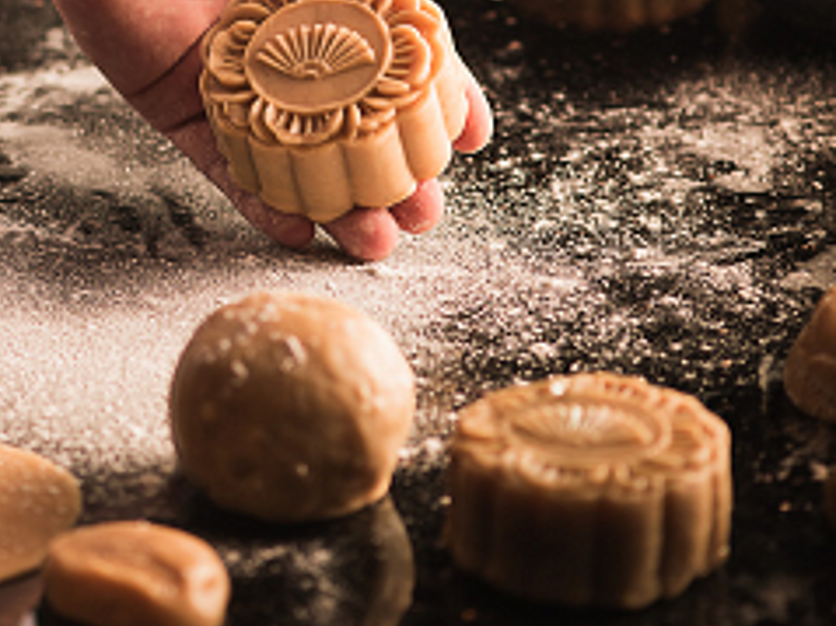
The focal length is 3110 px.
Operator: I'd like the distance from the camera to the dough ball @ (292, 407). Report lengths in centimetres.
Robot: The distance between the lens and the dough ball @ (292, 407) is 74.1 cm.
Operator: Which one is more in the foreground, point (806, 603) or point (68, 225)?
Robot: In this photo, of point (806, 603) and point (68, 225), the one closer to the camera is point (806, 603).
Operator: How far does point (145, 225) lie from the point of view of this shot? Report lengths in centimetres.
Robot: The z-distance from the camera to point (145, 225) is 88.4 cm.
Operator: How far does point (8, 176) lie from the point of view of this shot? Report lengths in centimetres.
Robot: Point (8, 176) sits 91.4 cm from the camera.
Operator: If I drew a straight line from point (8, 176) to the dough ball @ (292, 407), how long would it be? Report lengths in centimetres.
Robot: Point (8, 176) and the dough ball @ (292, 407) are 19.3 cm apart.
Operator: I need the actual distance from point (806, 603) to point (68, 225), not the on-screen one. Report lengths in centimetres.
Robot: The distance from point (806, 603) to point (68, 225) is 25.3 cm.
